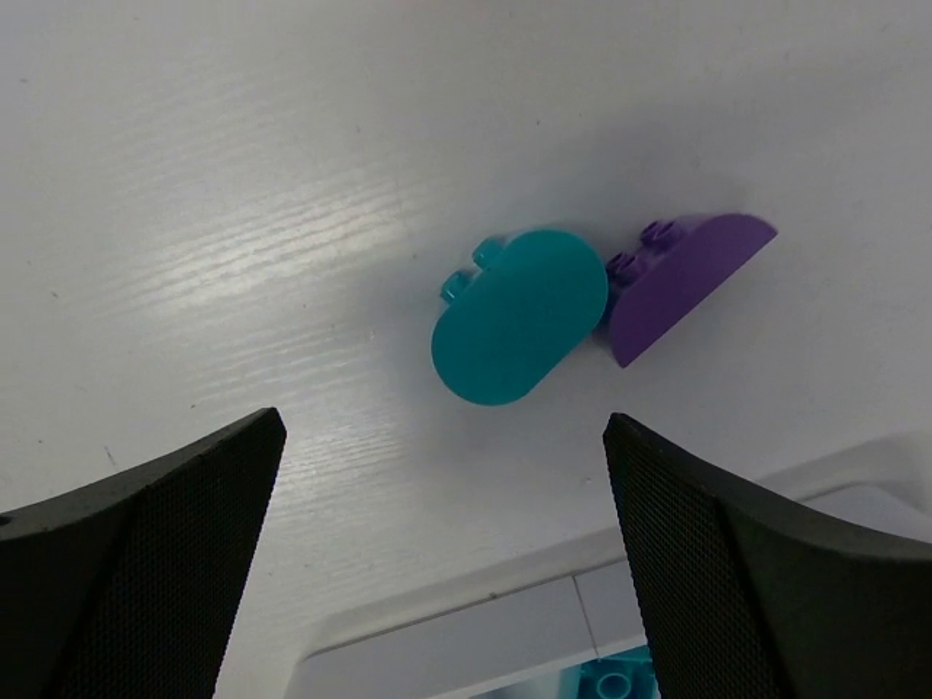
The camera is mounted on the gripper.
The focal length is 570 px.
> If I want to set a napkin beside the teal rounded lego at <516, 316> on the side facing the purple lego at <690, 254>, which side of the teal rounded lego at <516, 316> is that in the image, right or left? Format: JSON
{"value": "right"}
> If this photo were rotated 180 degrees, would the purple lego at <690, 254> end up to the left or right of the teal rounded lego at <516, 316>? Format: JSON
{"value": "left"}
